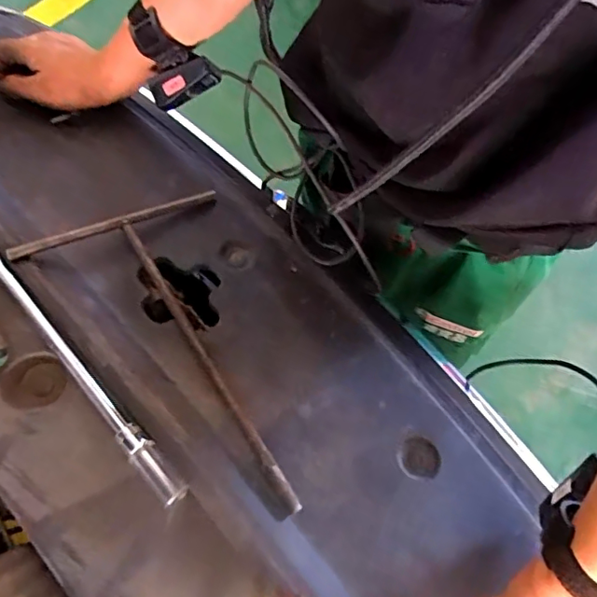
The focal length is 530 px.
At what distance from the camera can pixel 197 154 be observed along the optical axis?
0.580 m

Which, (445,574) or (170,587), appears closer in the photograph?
(170,587)

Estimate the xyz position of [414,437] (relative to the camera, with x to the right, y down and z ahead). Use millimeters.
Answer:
(100, 119, 459)

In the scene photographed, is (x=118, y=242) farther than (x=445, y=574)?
Yes

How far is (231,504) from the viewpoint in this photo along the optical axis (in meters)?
0.386

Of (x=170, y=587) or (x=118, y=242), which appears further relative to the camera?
(x=118, y=242)

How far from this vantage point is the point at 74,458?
38.3 cm

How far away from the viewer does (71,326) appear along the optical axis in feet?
1.390

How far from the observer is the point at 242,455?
42.2 centimetres

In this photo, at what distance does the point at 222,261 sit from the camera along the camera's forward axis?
0.509m

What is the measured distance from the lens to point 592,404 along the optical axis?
1251 millimetres

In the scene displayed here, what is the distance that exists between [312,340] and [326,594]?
201 mm

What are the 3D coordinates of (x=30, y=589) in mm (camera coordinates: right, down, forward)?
(-257, 278, 513)

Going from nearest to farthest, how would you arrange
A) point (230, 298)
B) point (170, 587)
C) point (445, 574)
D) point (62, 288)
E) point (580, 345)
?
point (170, 587) < point (445, 574) < point (62, 288) < point (230, 298) < point (580, 345)

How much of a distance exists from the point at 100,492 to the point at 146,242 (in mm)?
221

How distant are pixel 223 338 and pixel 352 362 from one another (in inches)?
4.61

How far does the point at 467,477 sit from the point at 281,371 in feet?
0.587

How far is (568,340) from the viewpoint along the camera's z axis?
1385 mm

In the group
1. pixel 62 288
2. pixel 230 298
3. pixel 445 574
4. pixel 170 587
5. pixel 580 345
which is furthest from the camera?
pixel 580 345

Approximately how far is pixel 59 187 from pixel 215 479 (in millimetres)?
328

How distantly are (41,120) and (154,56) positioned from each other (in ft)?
0.459

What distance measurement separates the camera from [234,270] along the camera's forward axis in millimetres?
508

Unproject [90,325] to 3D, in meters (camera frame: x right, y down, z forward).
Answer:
(-0.169, 0.021, 0.429)
